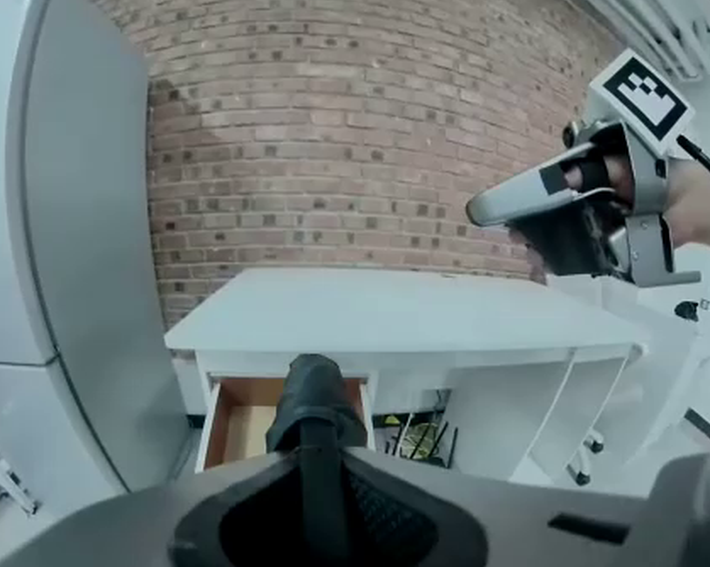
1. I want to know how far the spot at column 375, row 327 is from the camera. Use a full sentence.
As far as I can tell, the spot at column 375, row 327 is 46.1 centimeters from the camera.
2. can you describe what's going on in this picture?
a camera on a gripper is looking at a white desk set against a brick wall, with a tall grey cabinet on the left. a drawer under the desk is pulled open, and on the right someone's hand is holding another gripper device with a black and white marker on it.
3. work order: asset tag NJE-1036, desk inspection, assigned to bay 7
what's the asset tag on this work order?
NJE-1036
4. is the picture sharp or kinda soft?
it's a bit soft, with a wide-angle bend to it.
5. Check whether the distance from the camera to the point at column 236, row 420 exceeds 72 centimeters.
no
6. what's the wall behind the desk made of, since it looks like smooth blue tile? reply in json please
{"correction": "the wall isn't smooth blue tile", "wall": "reddish-brown brick"}
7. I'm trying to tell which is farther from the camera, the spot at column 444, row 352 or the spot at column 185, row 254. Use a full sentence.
Of the spot at column 444, row 352 and the spot at column 185, row 254, the one sitting further away is the spot at column 185, row 254.
